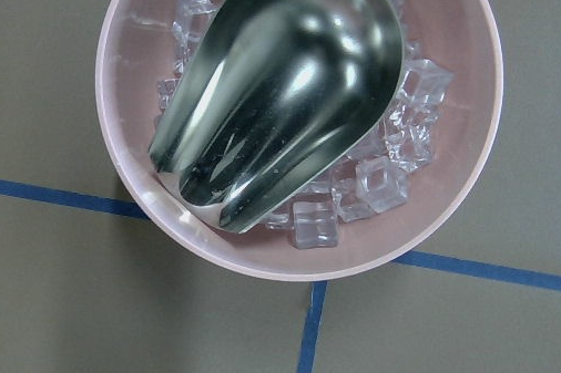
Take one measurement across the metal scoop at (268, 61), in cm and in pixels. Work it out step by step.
Physical size ≈ 9.7 cm
Edges: (210, 25), (373, 126)
Size in pixels = √((373 − 210)² + (126 − 25)²) = 192 px
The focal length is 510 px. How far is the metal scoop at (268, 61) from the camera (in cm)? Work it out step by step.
Depth = focal length × physical size / size in pixels = 510 × 9.7 / 192 = 25.8 cm
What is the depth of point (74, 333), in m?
0.353
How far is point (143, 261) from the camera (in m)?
0.352
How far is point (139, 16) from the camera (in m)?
0.276
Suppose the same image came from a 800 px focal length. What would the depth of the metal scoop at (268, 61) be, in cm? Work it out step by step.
Depth = focal length × physical size / size in pixels = 800 × 9.7 / 192 = 40.4 cm
